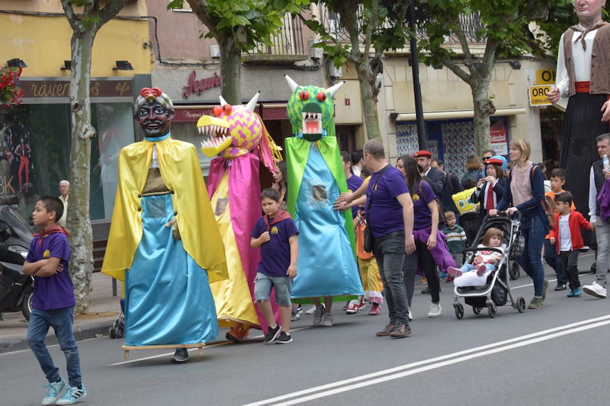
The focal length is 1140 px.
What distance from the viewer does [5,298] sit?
544 inches

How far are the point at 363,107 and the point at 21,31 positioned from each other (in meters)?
6.38

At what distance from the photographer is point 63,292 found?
8203 mm

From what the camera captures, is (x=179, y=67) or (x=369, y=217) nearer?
(x=369, y=217)

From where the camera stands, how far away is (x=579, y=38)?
38.2ft

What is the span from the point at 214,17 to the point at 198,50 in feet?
26.2

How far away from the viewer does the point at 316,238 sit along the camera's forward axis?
11812 millimetres

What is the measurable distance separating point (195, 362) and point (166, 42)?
47.5ft

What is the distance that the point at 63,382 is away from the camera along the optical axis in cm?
821

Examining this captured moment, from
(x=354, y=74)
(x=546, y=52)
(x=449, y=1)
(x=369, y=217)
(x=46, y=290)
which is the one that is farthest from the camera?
(x=546, y=52)

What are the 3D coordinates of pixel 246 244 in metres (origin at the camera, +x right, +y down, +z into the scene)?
(-0.57, 0.41, 11.25)

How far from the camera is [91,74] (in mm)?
21844

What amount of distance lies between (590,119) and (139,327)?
5.17 meters

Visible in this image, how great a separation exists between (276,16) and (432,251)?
6.00m

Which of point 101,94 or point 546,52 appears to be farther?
point 546,52

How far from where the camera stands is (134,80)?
22.6 metres

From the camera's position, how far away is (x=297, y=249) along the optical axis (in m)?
10.8

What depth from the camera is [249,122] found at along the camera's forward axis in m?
11.7

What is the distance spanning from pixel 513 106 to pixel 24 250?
2152 centimetres

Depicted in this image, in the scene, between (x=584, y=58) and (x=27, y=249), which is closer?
(x=584, y=58)

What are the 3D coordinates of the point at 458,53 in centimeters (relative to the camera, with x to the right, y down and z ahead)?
(414, -403, 3088)

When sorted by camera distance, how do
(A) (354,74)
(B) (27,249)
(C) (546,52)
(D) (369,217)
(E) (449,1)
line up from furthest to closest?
(C) (546,52) → (A) (354,74) → (E) (449,1) → (B) (27,249) → (D) (369,217)

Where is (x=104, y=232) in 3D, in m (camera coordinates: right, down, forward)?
(-3.89, 0.56, 22.14)
